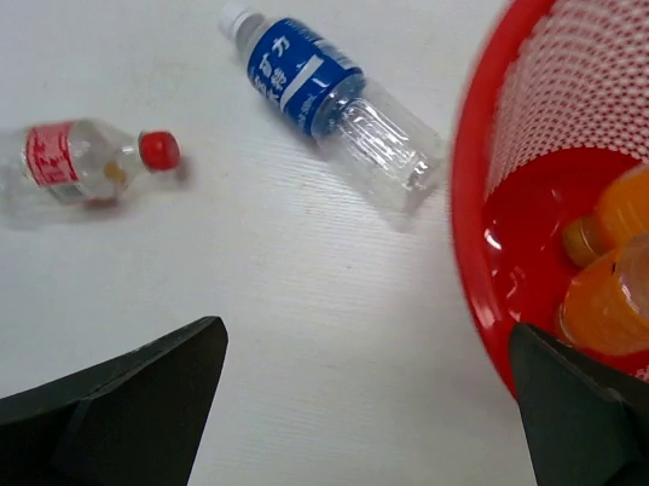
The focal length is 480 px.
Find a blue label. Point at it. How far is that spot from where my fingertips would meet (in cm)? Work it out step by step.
Where the fingertips would meet: pixel (365, 332), depth ≈ 14.9 cm
Blue label: pixel (295, 67), depth ≈ 33.2 cm
Ahead = object depth − fingertip depth = 33.2 − 14.9 = 18.3 cm
Right of the fingertips ≈ -5.7 cm
Down from the fingertips ≈ -16.6 cm
Straight-line distance = √(ahead² + right² + down²) = √(18.3² + (-5.7)² + (-16.6)²) = 25.4 cm
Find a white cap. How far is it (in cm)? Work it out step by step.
Position in the image: (233, 15)
Edges: (220, 29), (251, 7)
Span in the image = √((251 − 220)² + (29 − 7)²) = 38 px
True span ≈ 3.0 cm
Depth = focal length × true span / span in the image = 480 × 3.0 / 38 = 37.9 cm
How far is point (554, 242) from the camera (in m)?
0.379
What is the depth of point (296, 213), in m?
0.385
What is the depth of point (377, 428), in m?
0.372
